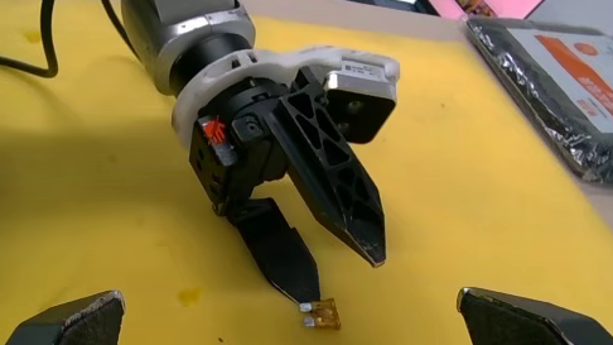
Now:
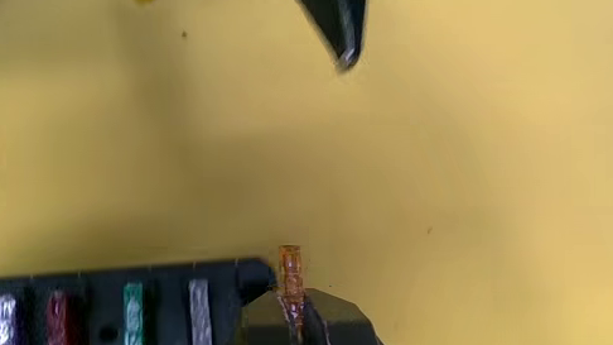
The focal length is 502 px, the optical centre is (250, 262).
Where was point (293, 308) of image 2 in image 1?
on the gripper
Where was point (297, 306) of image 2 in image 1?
on the gripper
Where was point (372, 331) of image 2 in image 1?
on the gripper
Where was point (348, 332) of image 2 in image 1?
on the gripper
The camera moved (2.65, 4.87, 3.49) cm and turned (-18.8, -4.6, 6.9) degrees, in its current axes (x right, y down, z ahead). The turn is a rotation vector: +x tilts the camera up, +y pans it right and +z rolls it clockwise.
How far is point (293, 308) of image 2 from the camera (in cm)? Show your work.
In image 1: it moves with the camera, so can't triangulate
Depth ≈ 8.5 cm
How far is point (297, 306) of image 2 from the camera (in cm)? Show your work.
In image 1: it moves with the camera, so can't triangulate
Depth ≈ 8.7 cm
